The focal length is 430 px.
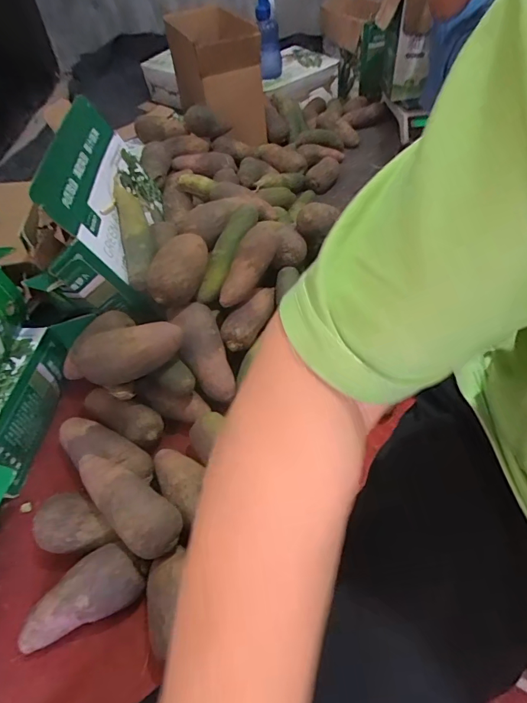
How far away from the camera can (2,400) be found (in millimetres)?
683

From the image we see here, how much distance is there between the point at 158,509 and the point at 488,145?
550mm

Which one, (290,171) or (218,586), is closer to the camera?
(218,586)

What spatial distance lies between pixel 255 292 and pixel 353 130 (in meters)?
0.971

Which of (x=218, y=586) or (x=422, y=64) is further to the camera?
(x=422, y=64)

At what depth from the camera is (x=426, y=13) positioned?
1196 mm

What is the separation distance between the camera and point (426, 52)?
1.285 metres

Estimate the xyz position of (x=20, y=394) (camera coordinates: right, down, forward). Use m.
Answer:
(-0.407, 0.073, 0.717)

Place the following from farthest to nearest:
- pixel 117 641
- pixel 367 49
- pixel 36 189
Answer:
pixel 367 49
pixel 36 189
pixel 117 641

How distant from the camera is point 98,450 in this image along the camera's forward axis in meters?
0.686

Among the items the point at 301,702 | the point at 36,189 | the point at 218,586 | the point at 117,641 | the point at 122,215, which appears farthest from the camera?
the point at 122,215

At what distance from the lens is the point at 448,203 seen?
0.163 m

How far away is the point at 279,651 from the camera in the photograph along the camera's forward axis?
0.155 meters

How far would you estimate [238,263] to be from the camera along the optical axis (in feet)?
2.518

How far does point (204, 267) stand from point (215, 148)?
26.73 inches

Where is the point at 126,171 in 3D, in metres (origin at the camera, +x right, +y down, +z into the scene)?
(-0.289, -0.382, 0.904)

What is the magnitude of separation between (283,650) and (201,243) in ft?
2.246

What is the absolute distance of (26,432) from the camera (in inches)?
28.63

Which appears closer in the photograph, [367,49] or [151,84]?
[367,49]

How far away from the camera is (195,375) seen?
29.07 inches

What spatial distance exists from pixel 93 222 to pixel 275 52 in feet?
3.897

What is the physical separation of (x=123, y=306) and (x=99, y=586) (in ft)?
1.528

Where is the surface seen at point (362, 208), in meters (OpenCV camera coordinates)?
(0.045, -0.065, 0.195)
